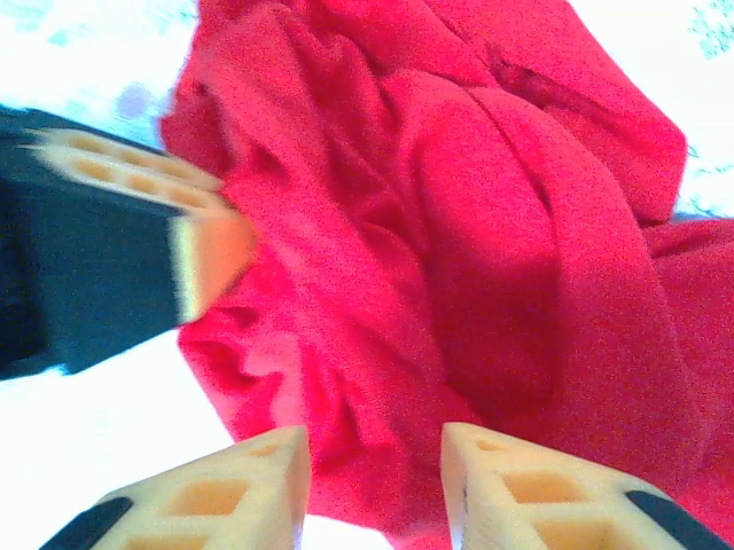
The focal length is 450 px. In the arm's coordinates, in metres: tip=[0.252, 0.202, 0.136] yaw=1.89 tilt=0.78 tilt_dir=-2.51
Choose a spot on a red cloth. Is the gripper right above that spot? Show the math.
Red cloth: pixel (454, 178)
Where the gripper would land: (422, 433)
Gap right in the image ≈ 0.016 m
Gap up in the image ≈ 0.087 m
Image right, in the arm's axes = (cos(yaw), sin(yaw)) = (cos(1.89), sin(1.89)) = (-0.314, 0.949)
Image up, in the arm's axes = (-sin(yaw), cos(yaw)) = (-0.949, -0.314)
Move = gap right × image right + gap up × image up = 0.016 × (-0.314, 0.949) + 0.087 × (-0.949, -0.314) = (-0.088, -0.012) m
New position = tip + move = (0.252, 0.202) + (-0.088, -0.012) = (0.164, 0.190) m
Length of the move = √((-0.088)² + (-0.012)²) = 0.089 m
Lined up (within 0.02 m)? 0.089 ≥ 0.02, so no
